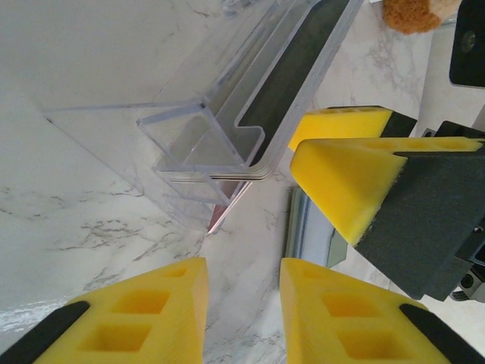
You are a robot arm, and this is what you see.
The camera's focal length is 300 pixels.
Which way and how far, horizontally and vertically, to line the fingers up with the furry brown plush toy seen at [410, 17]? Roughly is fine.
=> 0.21 m right; 0.07 m up
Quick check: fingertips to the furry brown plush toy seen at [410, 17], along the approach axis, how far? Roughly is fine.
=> Around 0.37 m
